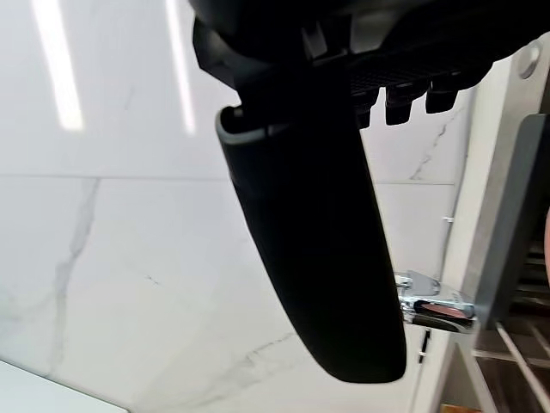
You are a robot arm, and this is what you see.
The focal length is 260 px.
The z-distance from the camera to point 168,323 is 54.0 centimetres.
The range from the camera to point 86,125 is 49.4 centimetres.
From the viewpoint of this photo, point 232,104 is 40.5 centimetres away.
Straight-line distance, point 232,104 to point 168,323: 44.9 centimetres.
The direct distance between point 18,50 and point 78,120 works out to 22.3 centimetres.
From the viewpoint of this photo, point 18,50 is 52.0 centimetres away.
